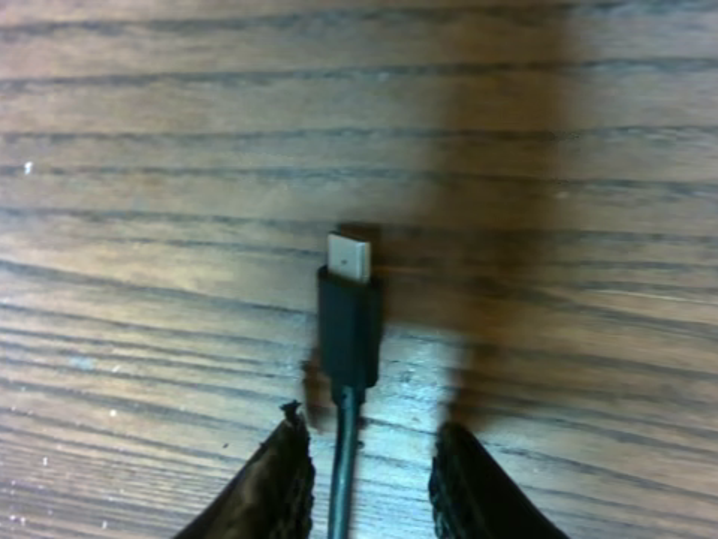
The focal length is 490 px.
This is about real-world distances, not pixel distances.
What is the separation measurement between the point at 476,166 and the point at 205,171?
4.6 cm

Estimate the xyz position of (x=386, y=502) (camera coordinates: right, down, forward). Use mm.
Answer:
(6, 53, 110)

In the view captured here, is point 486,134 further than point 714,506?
No

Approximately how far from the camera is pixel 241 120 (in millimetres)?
80

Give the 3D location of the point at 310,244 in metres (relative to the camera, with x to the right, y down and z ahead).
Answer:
(-0.008, -0.004, 0.087)

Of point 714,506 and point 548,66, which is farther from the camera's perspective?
point 714,506

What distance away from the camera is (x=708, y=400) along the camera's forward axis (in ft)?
0.278

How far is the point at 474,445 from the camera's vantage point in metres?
0.080

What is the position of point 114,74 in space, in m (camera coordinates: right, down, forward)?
(-0.040, -0.032, 0.080)

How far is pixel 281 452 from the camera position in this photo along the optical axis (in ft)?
0.251

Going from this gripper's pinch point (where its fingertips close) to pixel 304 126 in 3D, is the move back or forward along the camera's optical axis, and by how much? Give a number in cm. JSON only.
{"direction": "back", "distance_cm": 1.7}

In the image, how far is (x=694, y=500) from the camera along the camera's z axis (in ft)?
0.310

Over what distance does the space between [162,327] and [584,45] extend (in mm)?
90

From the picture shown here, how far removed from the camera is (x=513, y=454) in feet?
0.321

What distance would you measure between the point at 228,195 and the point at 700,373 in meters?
0.089

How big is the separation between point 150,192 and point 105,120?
1.4 centimetres

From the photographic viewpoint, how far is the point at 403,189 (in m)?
0.079

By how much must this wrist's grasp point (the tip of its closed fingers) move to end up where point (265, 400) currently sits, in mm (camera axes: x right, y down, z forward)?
(-25, -7, 9)

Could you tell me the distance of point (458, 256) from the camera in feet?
0.270

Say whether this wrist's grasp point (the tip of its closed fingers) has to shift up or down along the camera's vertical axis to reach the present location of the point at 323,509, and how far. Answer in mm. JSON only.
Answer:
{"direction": "down", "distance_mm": 22}

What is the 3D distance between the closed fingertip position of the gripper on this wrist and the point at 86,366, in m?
0.068

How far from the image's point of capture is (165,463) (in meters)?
0.118

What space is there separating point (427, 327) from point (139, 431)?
0.241 feet
